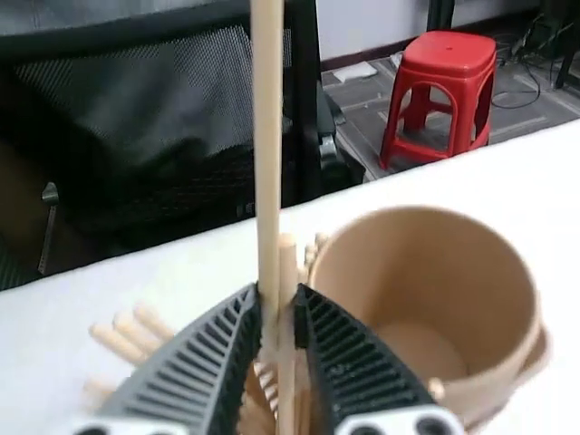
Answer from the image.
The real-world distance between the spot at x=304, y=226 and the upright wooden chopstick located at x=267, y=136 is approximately 32cm.
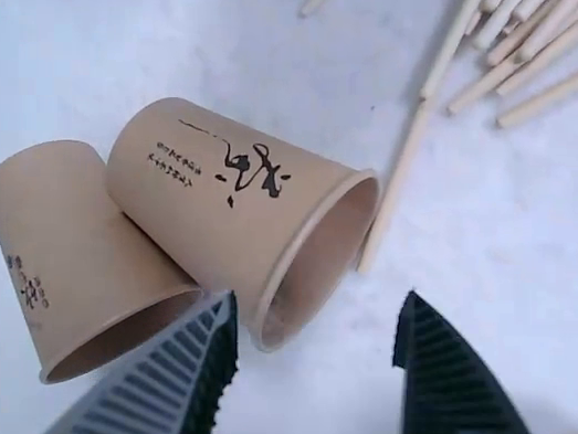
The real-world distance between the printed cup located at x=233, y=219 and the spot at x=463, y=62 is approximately 11cm.
